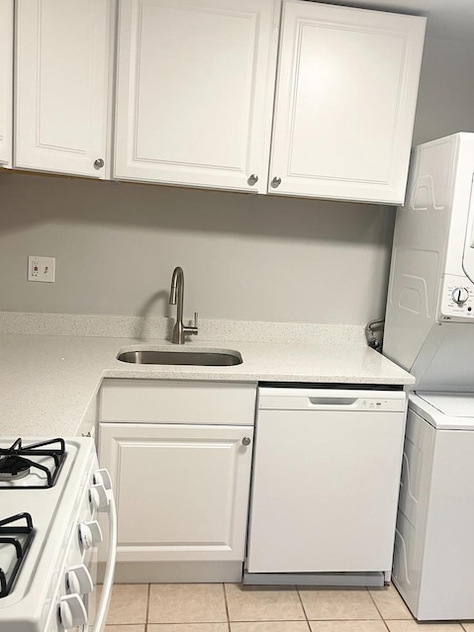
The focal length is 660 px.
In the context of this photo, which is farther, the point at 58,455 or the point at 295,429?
the point at 295,429

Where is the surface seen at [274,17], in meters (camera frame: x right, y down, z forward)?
(0.14, -1.09, 2.43)

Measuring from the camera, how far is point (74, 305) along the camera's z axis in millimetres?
2830

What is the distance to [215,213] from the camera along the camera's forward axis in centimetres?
285

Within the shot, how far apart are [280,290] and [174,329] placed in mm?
508

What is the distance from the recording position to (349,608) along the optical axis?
244 cm

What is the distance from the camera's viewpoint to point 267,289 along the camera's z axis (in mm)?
2924

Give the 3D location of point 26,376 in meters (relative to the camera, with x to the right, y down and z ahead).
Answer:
(-0.67, 0.19, 2.13)

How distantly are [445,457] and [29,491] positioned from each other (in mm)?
1529

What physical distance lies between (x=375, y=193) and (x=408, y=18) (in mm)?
656

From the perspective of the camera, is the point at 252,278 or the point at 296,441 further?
the point at 252,278

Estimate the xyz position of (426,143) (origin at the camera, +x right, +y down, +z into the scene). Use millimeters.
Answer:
(721, -657, 2503)

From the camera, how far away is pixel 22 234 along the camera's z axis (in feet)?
9.08

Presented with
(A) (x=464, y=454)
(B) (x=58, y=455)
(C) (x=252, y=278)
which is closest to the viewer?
(B) (x=58, y=455)

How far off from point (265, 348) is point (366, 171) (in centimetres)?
83

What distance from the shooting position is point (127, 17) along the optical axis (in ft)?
7.75

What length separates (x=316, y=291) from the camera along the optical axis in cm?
295

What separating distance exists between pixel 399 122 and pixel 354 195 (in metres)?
0.32

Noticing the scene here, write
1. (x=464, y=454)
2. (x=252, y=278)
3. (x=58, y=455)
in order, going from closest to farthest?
(x=58, y=455)
(x=464, y=454)
(x=252, y=278)

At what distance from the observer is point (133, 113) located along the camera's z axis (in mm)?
2423

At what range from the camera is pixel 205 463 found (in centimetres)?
244

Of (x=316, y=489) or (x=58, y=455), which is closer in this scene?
(x=58, y=455)

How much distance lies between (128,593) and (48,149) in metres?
1.62
